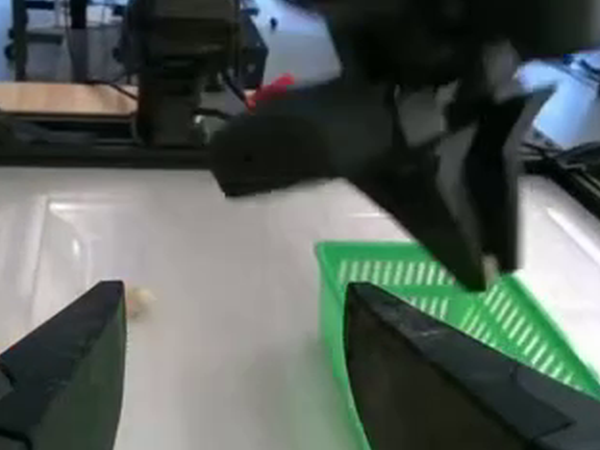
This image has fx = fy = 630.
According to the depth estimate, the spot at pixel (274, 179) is 207 millimeters from the camera.
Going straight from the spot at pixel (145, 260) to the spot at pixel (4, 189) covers 142 millimeters.
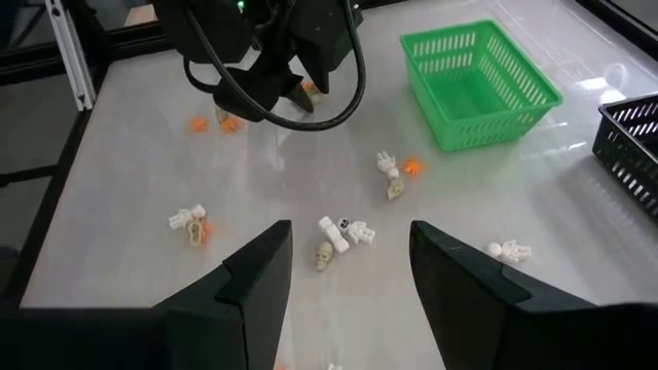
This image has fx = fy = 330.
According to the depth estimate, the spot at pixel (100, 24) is 508 millimeters from the camera.
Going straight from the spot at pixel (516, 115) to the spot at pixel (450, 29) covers 144 millimeters.
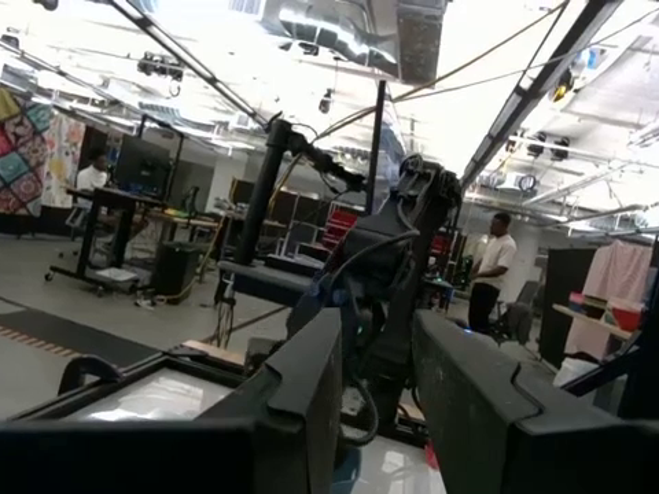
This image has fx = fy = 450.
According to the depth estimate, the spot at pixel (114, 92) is 5572 millimeters from the camera.
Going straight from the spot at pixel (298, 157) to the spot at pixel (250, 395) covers 1208 millimeters.
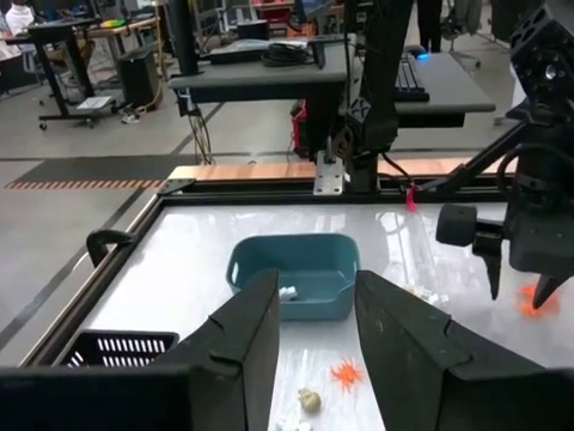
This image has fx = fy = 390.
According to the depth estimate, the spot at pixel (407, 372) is 72 millimeters from the camera.
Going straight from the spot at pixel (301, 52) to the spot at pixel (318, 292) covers 745 millimeters.
